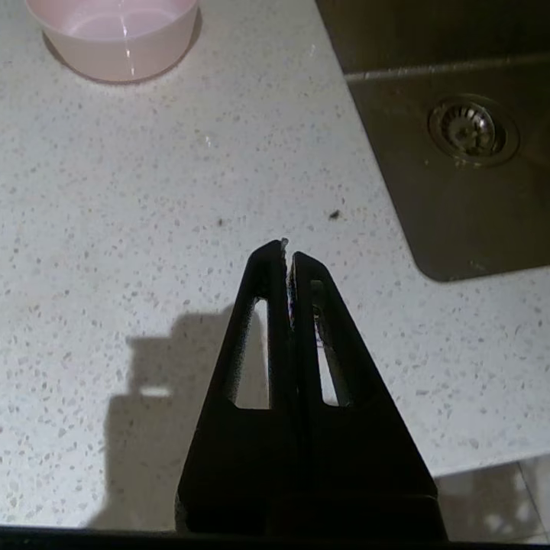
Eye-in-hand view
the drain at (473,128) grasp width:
11.9 cm
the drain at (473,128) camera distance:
65.6 cm
